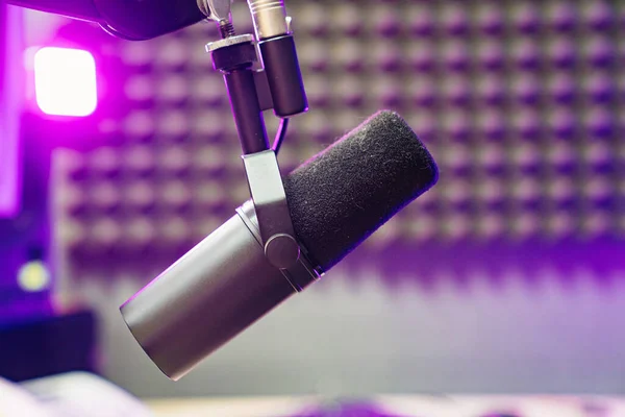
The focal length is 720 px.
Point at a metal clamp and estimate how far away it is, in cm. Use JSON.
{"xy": [272, 209], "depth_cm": 38.3}
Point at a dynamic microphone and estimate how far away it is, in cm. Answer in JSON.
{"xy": [240, 254], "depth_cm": 39.3}
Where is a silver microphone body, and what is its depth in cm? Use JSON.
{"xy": [206, 296], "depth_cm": 39.1}
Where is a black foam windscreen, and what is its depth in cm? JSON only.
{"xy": [357, 186], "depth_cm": 39.6}
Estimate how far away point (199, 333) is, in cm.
39.2
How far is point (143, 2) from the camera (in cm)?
37.8
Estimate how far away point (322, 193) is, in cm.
39.5
